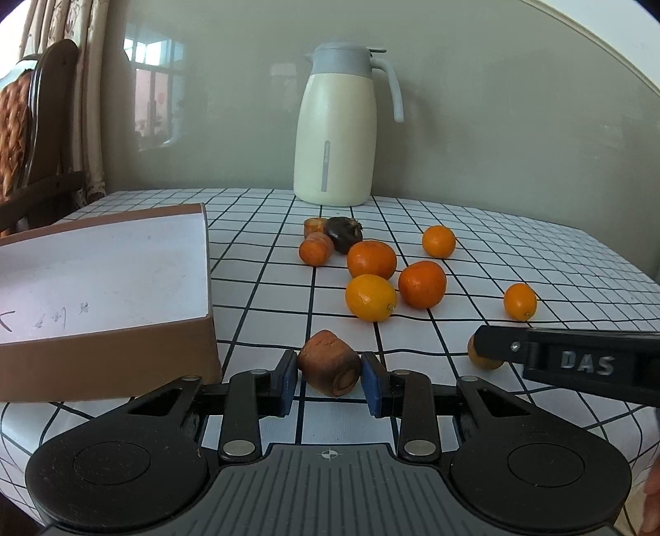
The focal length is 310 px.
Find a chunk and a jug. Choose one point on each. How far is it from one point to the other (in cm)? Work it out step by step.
Chunk: at (327, 364), depth: about 13.3 cm
Jug: at (336, 136), depth: about 41.9 cm
Difference across the image: about 25.5 cm
Depth difference = 41.9 - 13.3 = 28.6 cm
Distance = sqrt(difference across the image^2 + depth difference^2) = sqrt(25.5^2 + 28.6^2) = 38.3 cm
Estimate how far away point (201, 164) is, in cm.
56.7
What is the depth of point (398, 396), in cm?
9.6
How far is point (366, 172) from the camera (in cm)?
47.0
